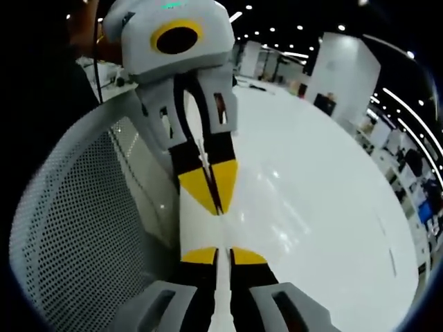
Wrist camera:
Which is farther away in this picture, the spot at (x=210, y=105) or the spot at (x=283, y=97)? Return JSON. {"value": "spot at (x=283, y=97)"}
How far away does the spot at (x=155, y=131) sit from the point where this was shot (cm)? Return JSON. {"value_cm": 10.7}
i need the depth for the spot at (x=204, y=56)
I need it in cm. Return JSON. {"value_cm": 7.7}
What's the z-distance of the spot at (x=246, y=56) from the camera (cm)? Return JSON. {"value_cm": 406.2}
